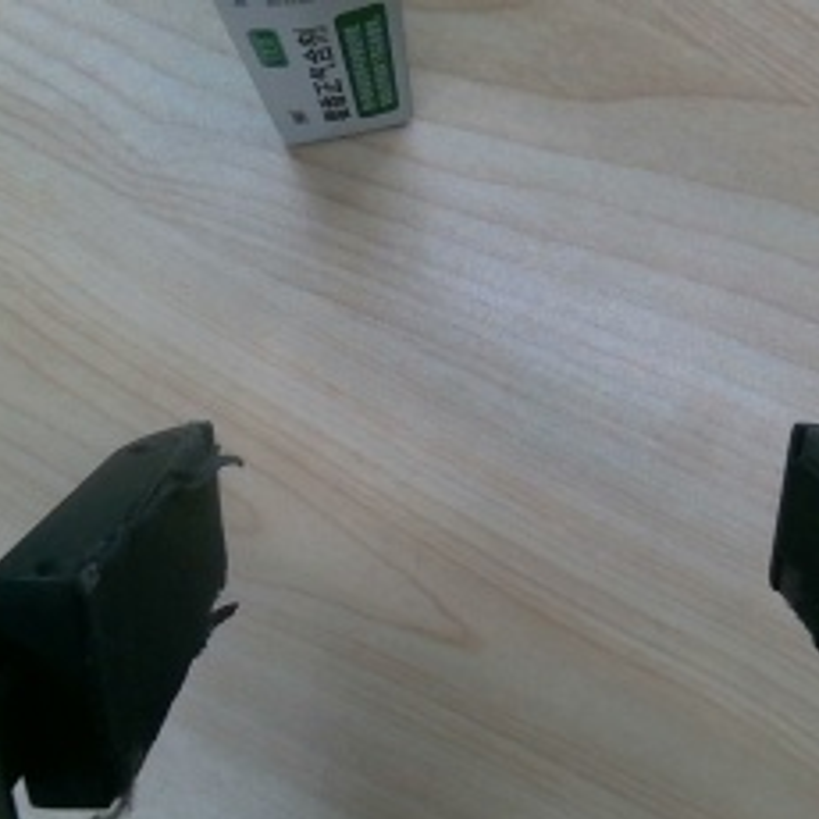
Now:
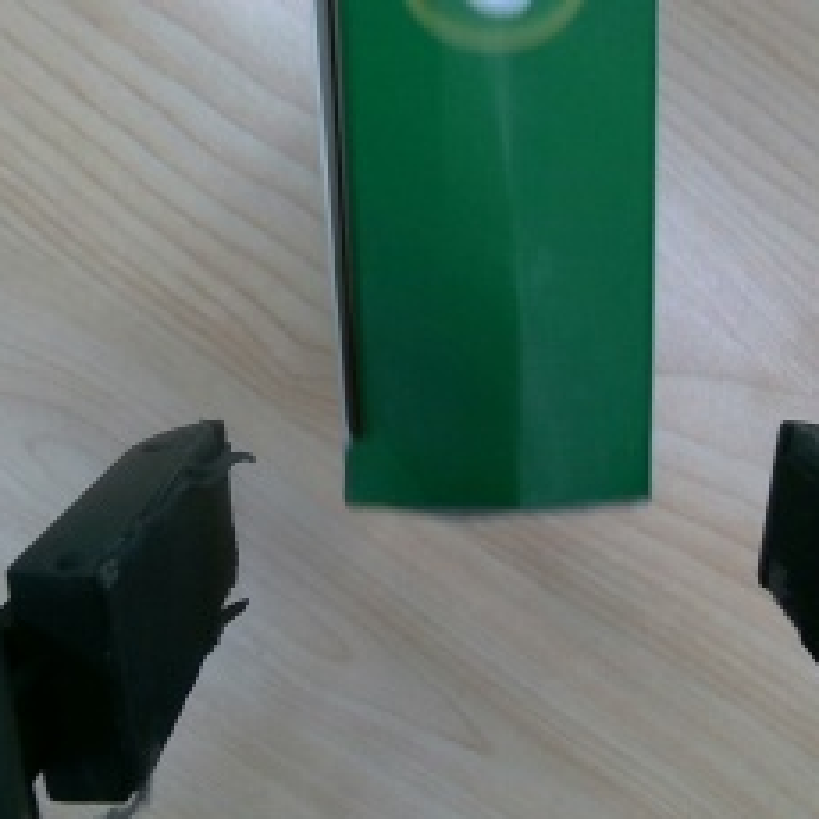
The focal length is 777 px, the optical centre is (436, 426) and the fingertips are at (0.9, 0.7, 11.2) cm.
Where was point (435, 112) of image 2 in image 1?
out of view
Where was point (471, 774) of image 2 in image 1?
[461, 687]
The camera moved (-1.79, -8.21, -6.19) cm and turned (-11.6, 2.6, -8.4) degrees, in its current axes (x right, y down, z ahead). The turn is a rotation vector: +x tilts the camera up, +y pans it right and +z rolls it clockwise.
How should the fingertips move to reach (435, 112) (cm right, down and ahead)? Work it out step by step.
Match in image 1: out of view, so can't triangulate
Depth by eye: about 10.4 cm
Right of the camera = (x - centre x) * depth / focal length = (435 - 436) * 10.4 / 777 = 0.0 cm
Down from the camera = (y - centre y) * depth / focal length = (112 - 426) * 10.4 / 777 = -4.2 cm
From the fingertips = (right, down, depth) - fingertips = (0.0, -4.2, 10.4) - (0.9, 0.7, 11.2) = (-0.9, -4.9, -0.8) cm
Between the fingers? no
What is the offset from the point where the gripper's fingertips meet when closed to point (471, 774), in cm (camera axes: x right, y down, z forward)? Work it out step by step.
Match in image 1: (461, 687)
Lens distortion: small
Corrected for the turn = (461, 687) rotated by (11.6, -2.6, 8.4) degrees = (400, 520)
Parallax in y = 520 - 774 = -254 px
Pixels from centre = 520 - 426 = 94 px
Depth = (focal length * move down - pixels from centre * move ahead) / parallax = (777 * (-8.21) - 94 * (-6.19)) / (-254) = (-6379.17 - (-581.86)) / (-254) = -5797.31 / (-254) = 22.8 cm
Right of the camera = (x - centre x) * depth / focal length = (471 - 436) * 22.8 / 777 = 1.0 cm
Down from the camera = (y - centre y) * depth / focal length = (774 - 426) * 22.8 / 777 = 10.2 cm
From the fingertips = (right, down, depth) - fingertips = (1.0, 10.2, 22.8) - (0.9, 0.7, 11.2) = (0.1, 9.5, 11.6) cm
Between the fingers? no
